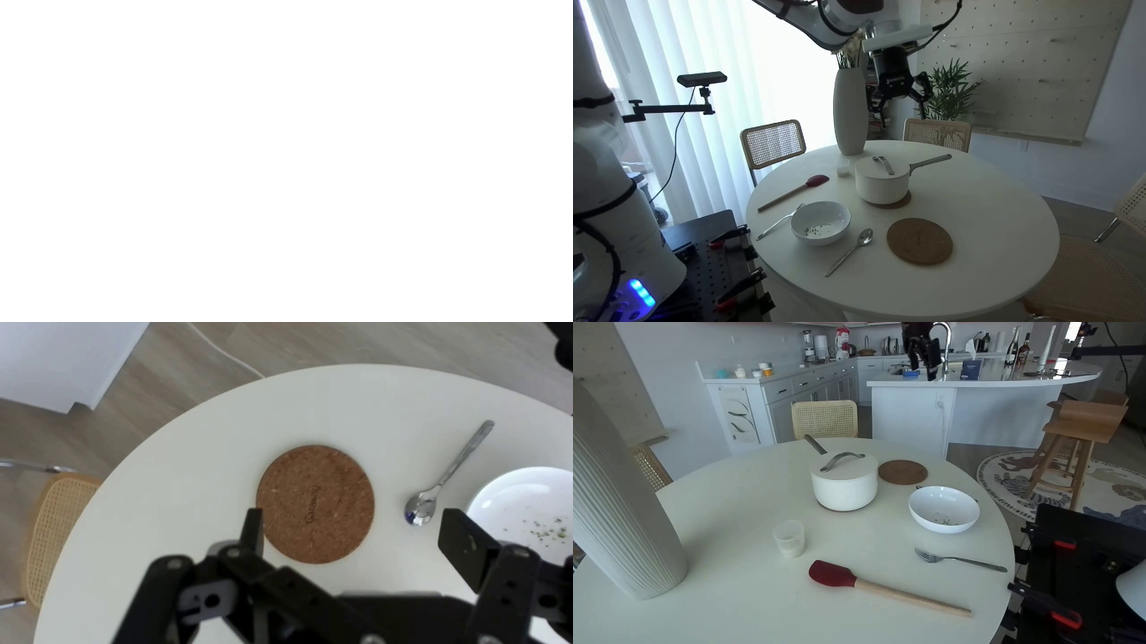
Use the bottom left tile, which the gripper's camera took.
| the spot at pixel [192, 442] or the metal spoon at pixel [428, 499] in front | The metal spoon at pixel [428, 499]. |
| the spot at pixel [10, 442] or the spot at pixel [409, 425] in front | The spot at pixel [409, 425]. |
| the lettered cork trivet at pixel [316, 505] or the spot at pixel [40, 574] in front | The lettered cork trivet at pixel [316, 505]. |
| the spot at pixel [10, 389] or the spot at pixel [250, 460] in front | The spot at pixel [250, 460]. |
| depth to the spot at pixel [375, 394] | 49.4 cm. |
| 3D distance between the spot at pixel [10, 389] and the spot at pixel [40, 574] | 66.2 cm. |
